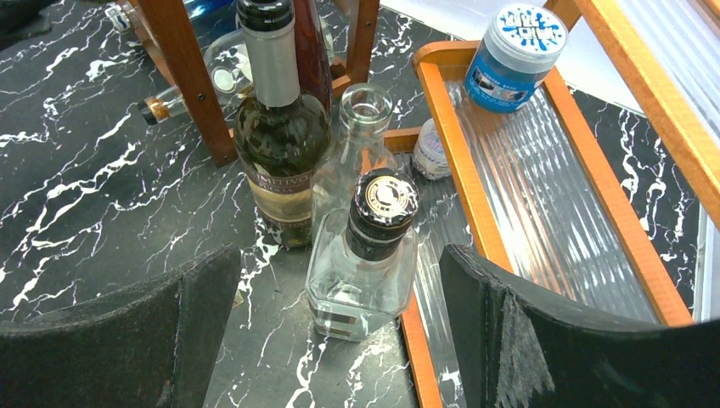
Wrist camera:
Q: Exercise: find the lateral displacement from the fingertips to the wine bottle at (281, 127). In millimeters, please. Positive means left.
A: 45
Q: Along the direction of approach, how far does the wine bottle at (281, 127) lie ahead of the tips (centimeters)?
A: 12.2
